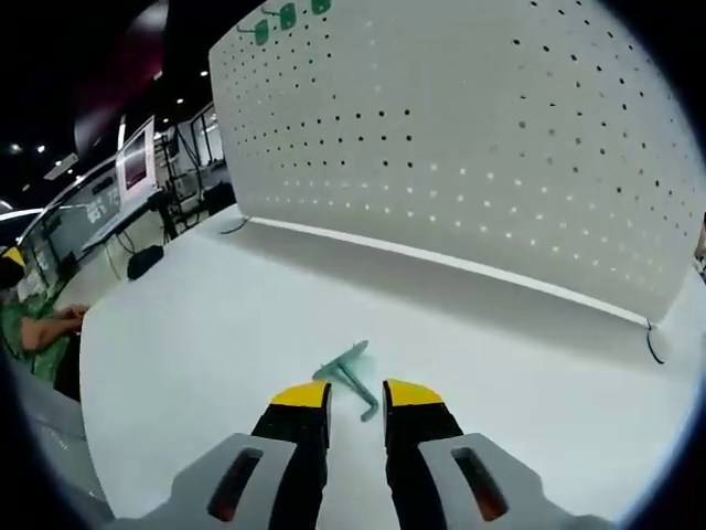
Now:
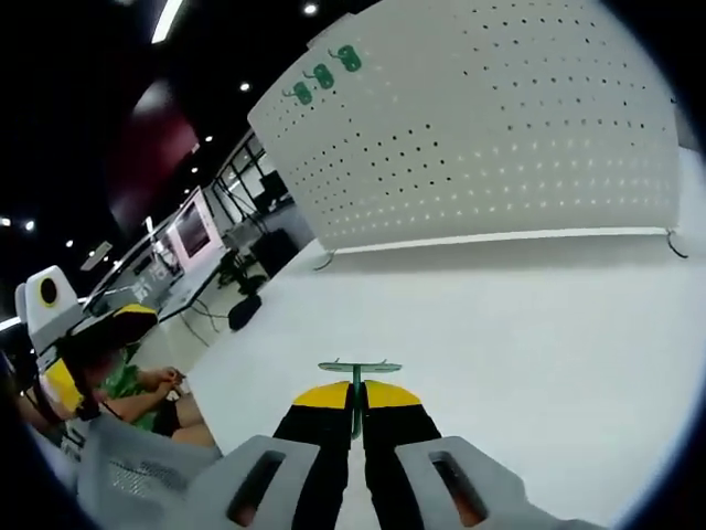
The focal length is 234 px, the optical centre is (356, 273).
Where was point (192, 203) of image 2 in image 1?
[143, 133]
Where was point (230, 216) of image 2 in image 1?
[197, 157]
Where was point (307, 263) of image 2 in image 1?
[220, 224]
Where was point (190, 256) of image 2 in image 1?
[128, 188]
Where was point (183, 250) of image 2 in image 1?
[124, 179]
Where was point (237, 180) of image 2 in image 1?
[216, 123]
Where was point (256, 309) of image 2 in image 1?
[156, 261]
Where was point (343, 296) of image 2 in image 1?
[226, 272]
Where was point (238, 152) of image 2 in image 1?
hidden
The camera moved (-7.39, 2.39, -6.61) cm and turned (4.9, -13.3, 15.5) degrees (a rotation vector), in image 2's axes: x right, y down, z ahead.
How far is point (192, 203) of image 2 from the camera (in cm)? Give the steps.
Match in image 1: (143, 133)
Lens distortion: too large to triangulate
Estimated depth: about 62.7 cm
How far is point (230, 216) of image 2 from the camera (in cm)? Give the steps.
Match in image 1: (197, 157)
Lens distortion: too large to triangulate
Estimated depth: about 543.3 cm
